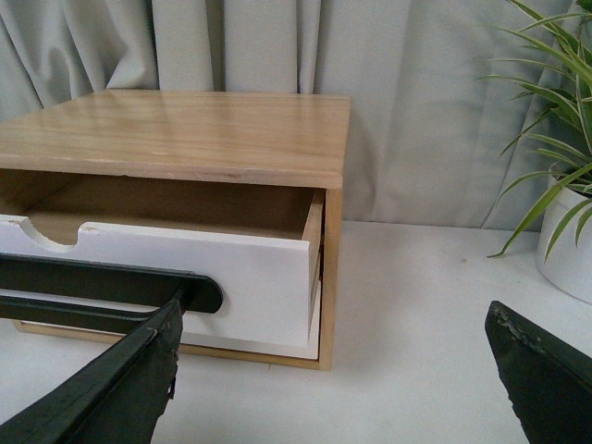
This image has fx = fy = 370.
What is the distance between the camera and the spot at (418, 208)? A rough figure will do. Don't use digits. five hundred eighty-nine millimetres
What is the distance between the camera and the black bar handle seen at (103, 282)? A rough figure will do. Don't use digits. two hundred twenty-eight millimetres
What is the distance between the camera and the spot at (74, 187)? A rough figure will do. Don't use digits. four hundred thirty-one millimetres
